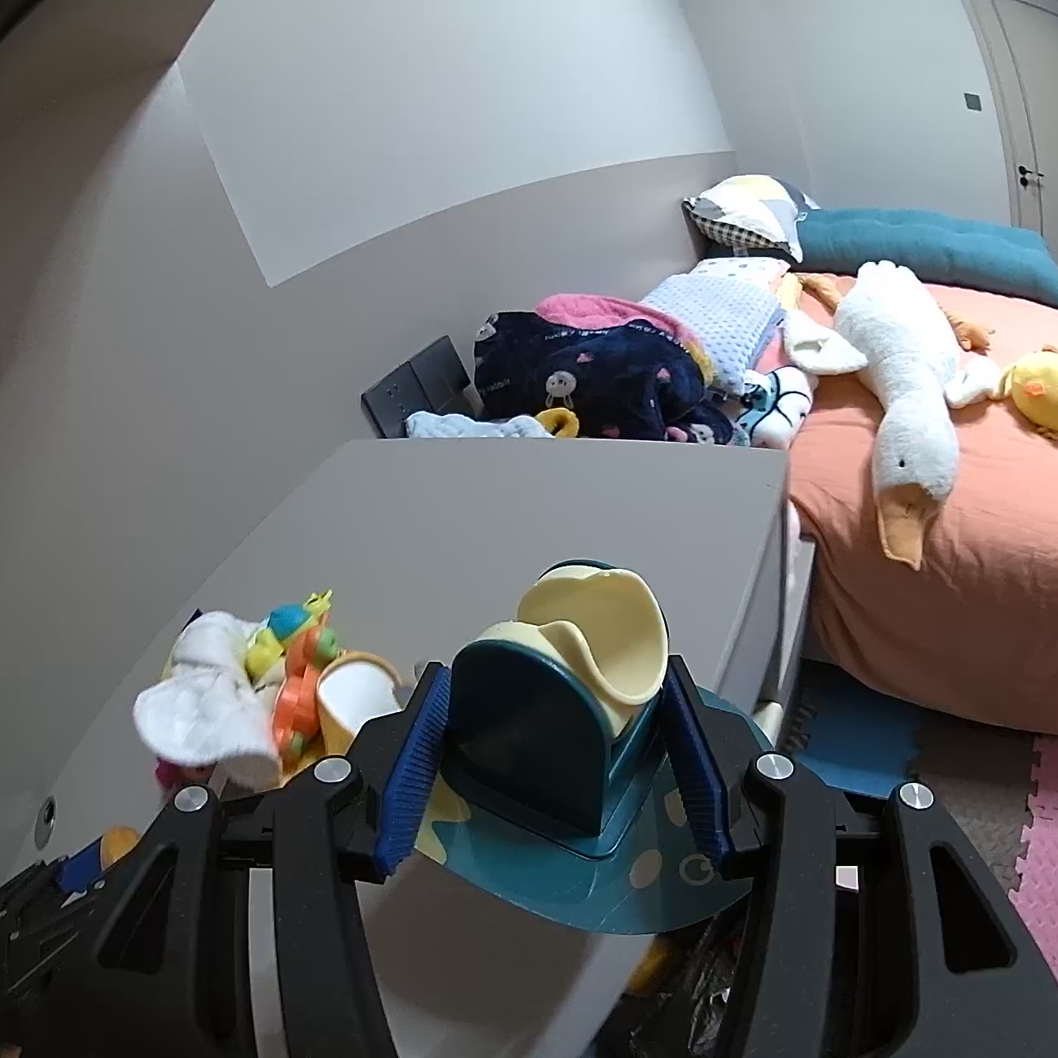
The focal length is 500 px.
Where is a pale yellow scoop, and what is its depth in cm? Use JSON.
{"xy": [605, 615], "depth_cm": 9.8}
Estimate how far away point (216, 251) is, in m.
0.366
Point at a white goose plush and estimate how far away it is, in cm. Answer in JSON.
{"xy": [903, 351], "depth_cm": 66.6}
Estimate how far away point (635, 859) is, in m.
0.094
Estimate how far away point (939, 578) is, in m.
0.553
